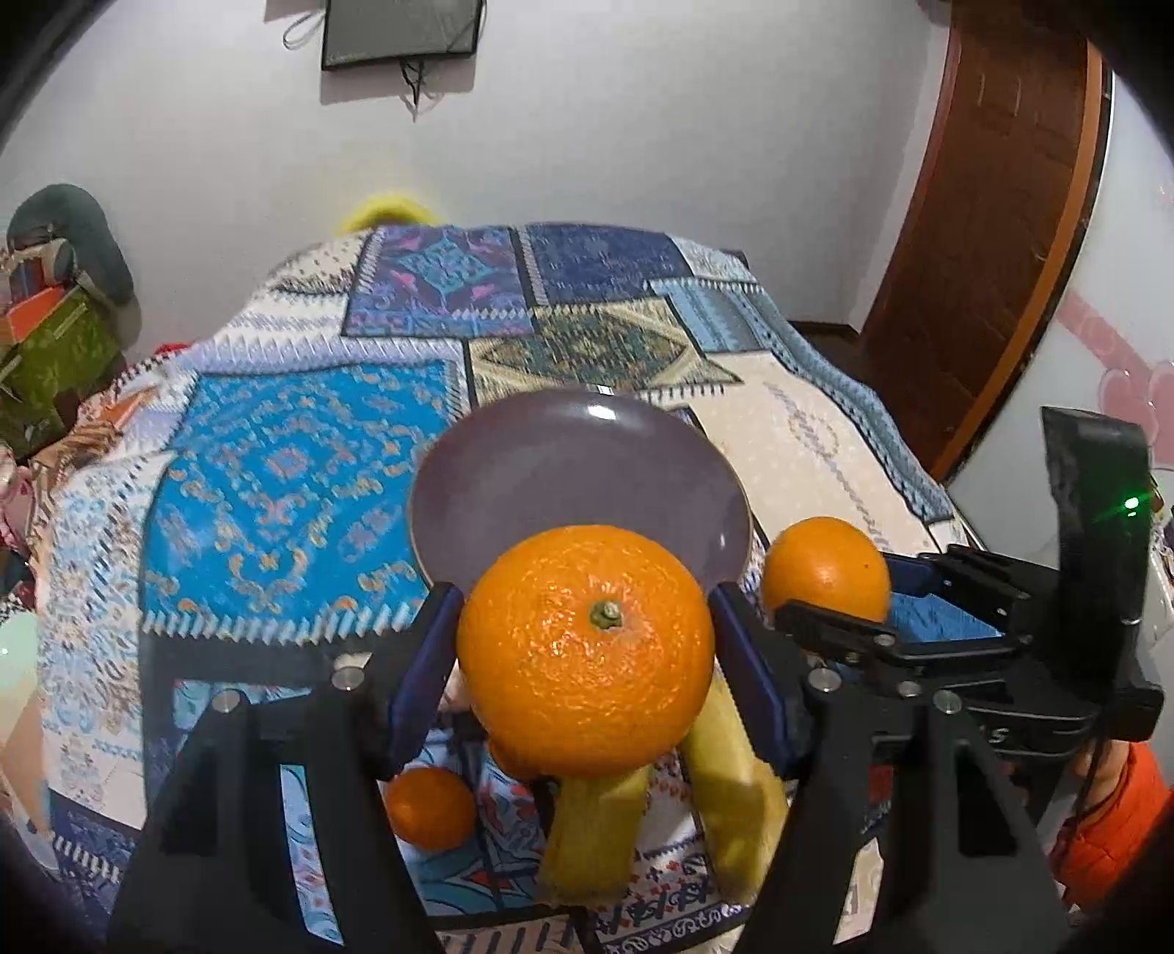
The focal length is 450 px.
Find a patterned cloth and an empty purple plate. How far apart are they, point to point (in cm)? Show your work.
Patterned cloth: pixel (294, 470), depth ≈ 25.2 cm
Empty purple plate: pixel (573, 470), depth ≈ 29.1 cm
Difference across the image ≈ 18.4 cm
Depth difference = 29.1 - 25.2 = 3.9 cm
Distance = sqrt(difference across the image^2 + depth difference^2) = sqrt(18.4^2 + 3.9^2) = 18.8 cm
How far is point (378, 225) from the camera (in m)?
1.022
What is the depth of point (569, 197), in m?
1.180
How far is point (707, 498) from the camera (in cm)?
27.6
